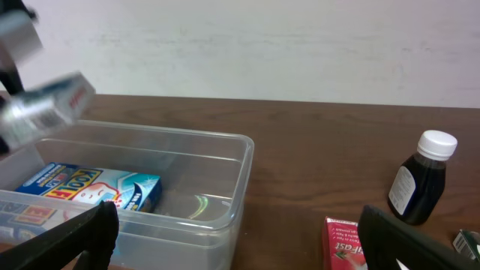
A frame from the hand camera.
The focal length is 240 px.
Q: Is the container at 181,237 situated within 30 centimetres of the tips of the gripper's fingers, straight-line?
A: yes
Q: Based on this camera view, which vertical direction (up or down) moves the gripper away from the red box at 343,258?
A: up
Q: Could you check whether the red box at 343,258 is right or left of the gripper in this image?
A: right
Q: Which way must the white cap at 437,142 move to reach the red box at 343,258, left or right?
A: left
